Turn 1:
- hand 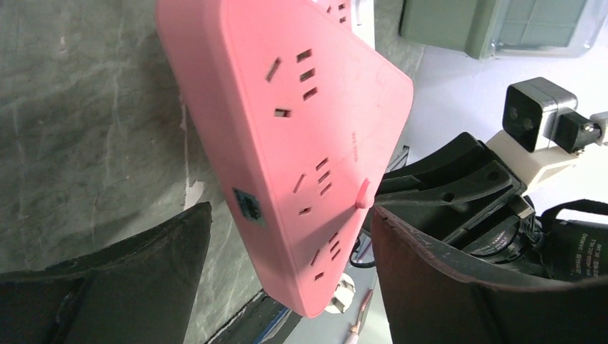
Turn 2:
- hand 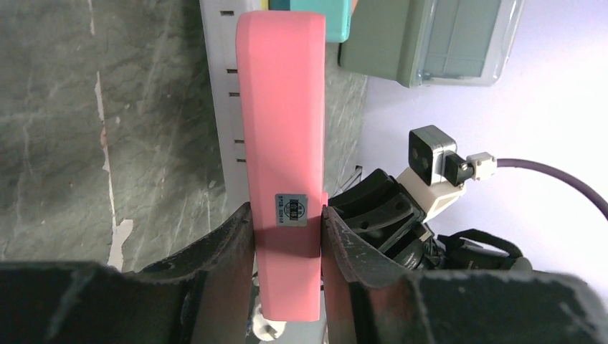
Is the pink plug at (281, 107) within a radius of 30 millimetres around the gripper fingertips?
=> no
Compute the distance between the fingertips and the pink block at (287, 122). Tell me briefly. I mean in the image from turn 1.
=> Something like 66 millimetres.
